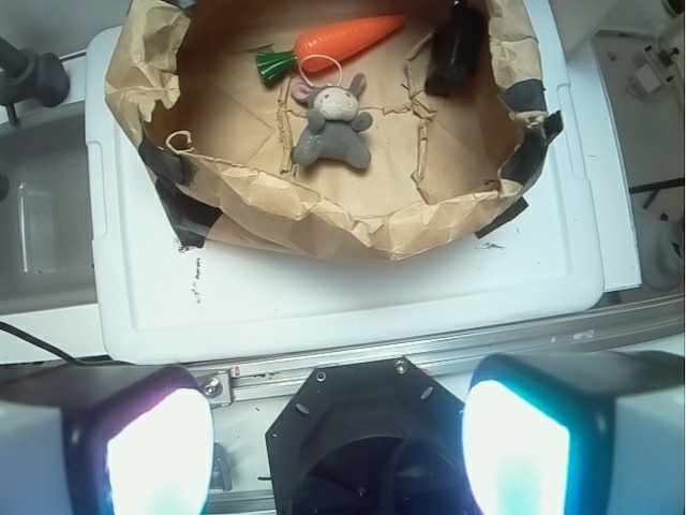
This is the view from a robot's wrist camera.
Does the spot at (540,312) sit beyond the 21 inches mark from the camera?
No.
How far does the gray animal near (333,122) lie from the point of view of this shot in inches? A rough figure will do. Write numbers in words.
Ten inches.
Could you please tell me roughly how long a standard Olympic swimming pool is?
50 meters
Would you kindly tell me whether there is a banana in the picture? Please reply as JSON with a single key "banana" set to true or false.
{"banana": false}
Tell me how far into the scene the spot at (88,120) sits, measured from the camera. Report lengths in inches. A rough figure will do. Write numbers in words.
Twelve inches.
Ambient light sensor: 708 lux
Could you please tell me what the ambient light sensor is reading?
The ambient light sensor reads 708 lux.
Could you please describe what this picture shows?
Seen from above past two glowing gripper fingers, a crumpled brown paper bag on a white plastic surface holds a toy carrot, a small gray plush animal and a dark object.
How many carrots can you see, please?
There is one carrot.
